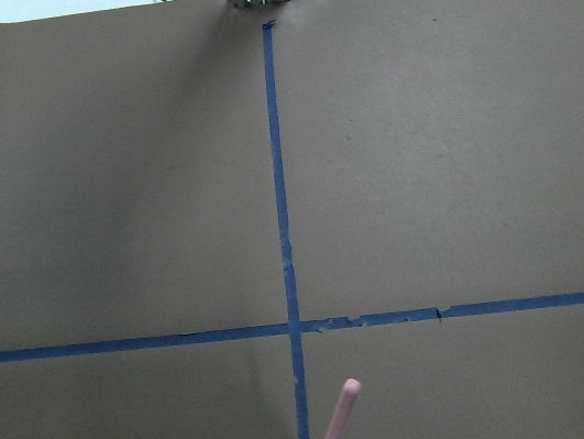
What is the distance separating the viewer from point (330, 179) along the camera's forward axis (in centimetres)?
50.2

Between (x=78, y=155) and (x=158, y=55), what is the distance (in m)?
0.146

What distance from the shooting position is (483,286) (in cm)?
45.1

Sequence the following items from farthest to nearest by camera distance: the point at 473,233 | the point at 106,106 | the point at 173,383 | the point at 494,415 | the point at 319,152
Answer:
1. the point at 106,106
2. the point at 319,152
3. the point at 473,233
4. the point at 173,383
5. the point at 494,415

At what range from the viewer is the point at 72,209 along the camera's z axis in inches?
20.12

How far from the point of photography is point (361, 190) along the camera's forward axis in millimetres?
495

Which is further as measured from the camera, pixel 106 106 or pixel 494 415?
pixel 106 106

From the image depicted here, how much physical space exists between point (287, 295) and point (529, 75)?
0.337 meters

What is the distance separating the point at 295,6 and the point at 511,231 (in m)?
0.345

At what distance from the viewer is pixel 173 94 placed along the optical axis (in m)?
0.556

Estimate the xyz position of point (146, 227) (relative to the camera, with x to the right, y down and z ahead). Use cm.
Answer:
(-14.3, 0.8, 49.8)

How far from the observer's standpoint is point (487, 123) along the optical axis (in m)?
0.513

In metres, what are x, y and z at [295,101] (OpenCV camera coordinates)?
(0.003, -0.124, 0.540)

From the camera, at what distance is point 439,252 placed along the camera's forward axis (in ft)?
1.529

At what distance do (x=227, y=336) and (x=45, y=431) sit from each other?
0.175 m

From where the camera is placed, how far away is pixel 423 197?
0.488 m

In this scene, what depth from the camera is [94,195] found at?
51.5 cm

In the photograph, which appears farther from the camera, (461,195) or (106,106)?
(106,106)

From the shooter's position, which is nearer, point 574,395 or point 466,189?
point 574,395

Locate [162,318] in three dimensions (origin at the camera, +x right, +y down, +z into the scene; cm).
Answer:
(-11.9, 9.1, 46.1)

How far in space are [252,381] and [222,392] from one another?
2.7 centimetres

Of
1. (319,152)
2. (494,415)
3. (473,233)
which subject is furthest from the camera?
(319,152)

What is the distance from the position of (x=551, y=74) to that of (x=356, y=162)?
0.223 m
